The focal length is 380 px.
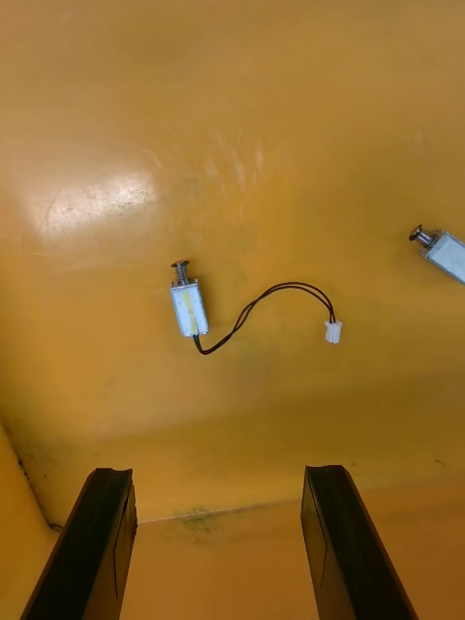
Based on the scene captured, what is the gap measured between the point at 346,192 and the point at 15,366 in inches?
6.13

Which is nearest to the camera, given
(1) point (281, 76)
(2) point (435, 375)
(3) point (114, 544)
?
(3) point (114, 544)

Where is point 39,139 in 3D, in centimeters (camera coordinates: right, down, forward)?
(-6.8, -5.9, 13.9)

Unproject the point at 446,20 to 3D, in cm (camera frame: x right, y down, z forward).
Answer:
(7.3, -9.2, 12.3)

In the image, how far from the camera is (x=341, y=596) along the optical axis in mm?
69

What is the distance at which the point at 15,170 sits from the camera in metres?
0.14

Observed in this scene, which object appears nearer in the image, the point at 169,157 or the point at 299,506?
the point at 169,157

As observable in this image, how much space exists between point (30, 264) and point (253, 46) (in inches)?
4.59

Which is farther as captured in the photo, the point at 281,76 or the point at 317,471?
the point at 281,76

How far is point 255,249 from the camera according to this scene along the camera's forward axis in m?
0.15

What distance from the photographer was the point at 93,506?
3.35 inches

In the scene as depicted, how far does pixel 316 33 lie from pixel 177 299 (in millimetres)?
103

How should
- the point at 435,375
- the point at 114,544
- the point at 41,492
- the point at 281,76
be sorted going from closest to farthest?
the point at 114,544, the point at 281,76, the point at 435,375, the point at 41,492

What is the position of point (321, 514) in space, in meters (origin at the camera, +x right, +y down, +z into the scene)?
(0.022, 0.047, 0.083)

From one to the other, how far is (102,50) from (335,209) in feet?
0.33

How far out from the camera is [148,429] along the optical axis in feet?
0.57

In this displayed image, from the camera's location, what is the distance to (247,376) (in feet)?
0.54

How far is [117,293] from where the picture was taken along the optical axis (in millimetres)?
155

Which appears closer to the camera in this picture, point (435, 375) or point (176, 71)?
point (176, 71)

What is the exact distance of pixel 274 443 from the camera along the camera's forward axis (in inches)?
6.82

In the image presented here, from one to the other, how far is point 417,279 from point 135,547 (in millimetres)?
177

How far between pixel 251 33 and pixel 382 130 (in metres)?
0.06

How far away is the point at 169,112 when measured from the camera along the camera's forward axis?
0.14 metres
